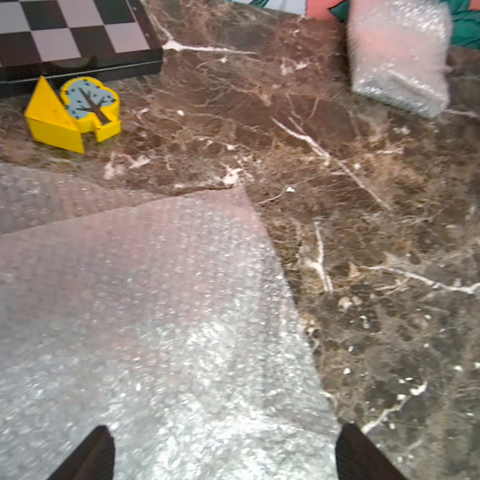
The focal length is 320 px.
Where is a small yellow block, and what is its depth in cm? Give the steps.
Location: (53, 128)
Edge pixels: (32, 135), (67, 111)
Apparent span = √((67 - 32)² + (135 - 111)²) = 42 px
Real span ≈ 3.6 cm
Distance from the camera = focal length × real span / apparent span = 320 × 3.6 / 42 = 27.4 cm
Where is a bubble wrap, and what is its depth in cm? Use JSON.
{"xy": [400, 21], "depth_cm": 43.2}
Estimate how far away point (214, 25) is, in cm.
38.6
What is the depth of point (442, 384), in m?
0.31
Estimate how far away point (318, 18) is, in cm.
47.9
